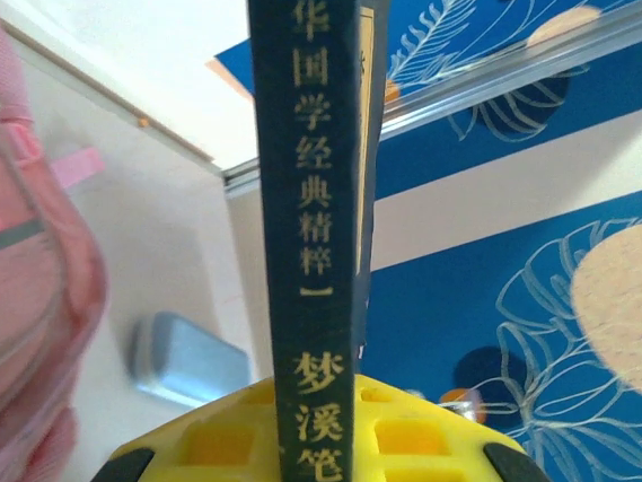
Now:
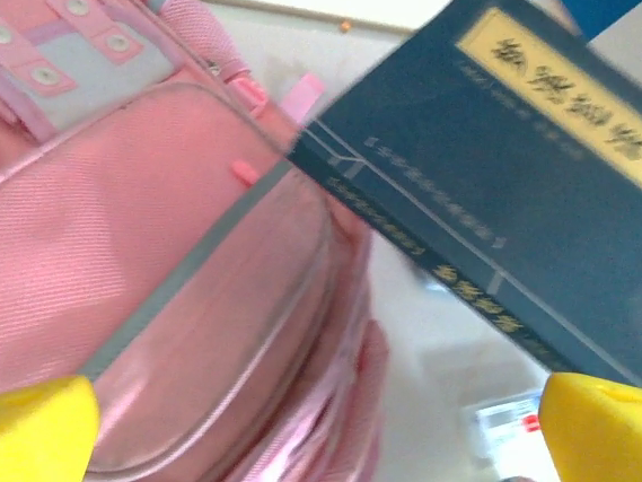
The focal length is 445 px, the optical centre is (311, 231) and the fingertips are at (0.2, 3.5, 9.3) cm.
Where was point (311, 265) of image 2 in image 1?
[24, 335]
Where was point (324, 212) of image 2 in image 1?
[59, 286]
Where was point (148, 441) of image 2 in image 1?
out of view
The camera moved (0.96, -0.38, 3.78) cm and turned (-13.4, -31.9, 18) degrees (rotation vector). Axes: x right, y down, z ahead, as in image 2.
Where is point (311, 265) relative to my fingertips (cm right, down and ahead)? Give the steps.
Match in image 1: (24, 335)
Lens distortion: small, but there's too little parallax to triangulate reliably
Depth ≈ 26.7 cm
Right of the camera = (x − centre x) × depth / focal length = (311 − 311) × 26.7 / 445 = 0.0 cm
Down from the camera = (y − centre y) × depth / focal length = (265 − 231) × 26.7 / 445 = 2.0 cm
From the fingertips = (right, down, depth) − fingertips = (0.0, 2.0, 26.7) − (0.2, 3.5, 9.3) = (-0.2, -1.5, 17.4) cm
Between the fingers? no
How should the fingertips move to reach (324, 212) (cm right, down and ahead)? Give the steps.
Match in image 1: (59, 286)
Lens distortion: small, but there's too little parallax to triangulate reliably
Depth ≈ 29.5 cm
Right of the camera = (x − centre x) × depth / focal length = (324 − 311) × 29.5 / 445 = 0.9 cm
Down from the camera = (y − centre y) × depth / focal length = (212 − 231) × 29.5 / 445 = -1.3 cm
From the fingertips = (right, down, depth) − fingertips = (0.9, -1.3, 29.5) − (0.2, 3.5, 9.3) = (0.7, -4.8, 20.2) cm
Between the fingers? no
